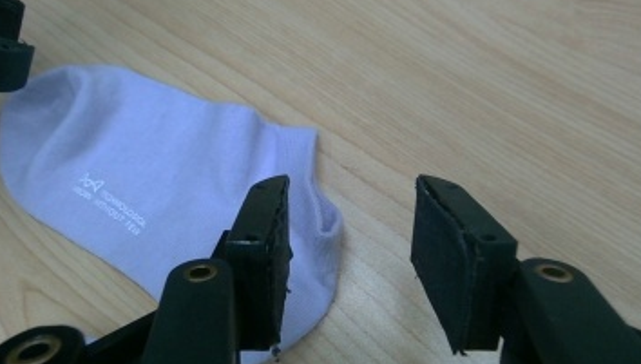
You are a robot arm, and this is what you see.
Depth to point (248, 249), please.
7.1 centimeters
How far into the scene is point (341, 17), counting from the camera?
20.4 centimeters
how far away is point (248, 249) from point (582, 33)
19.0 centimeters
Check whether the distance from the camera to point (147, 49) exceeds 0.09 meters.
Yes
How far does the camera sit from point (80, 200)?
16.6 centimeters
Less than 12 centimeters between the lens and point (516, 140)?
No
